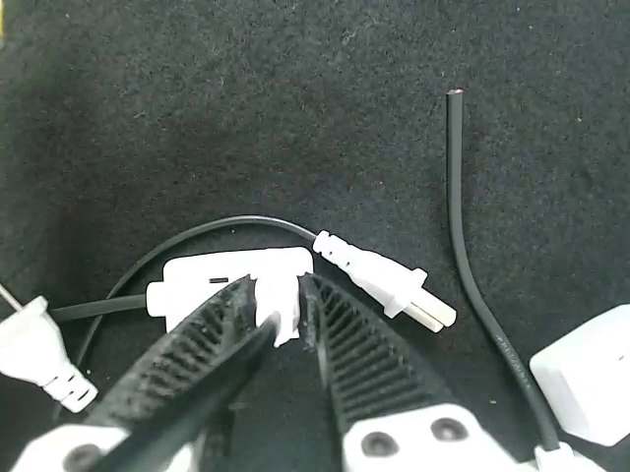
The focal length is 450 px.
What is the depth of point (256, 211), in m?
0.162
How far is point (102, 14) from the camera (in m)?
0.164
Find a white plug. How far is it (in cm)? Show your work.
Location: (386, 279)
Edge pixels: (335, 265), (455, 313)
Apparent span = sqrt((455 - 335)^2 + (313 - 265)^2) = 129 px
Actual span: about 4.4 cm
Depth = focal length * actual span / apparent span = 450 * 4.4 / 129 = 15.3 cm
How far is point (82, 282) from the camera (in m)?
0.159
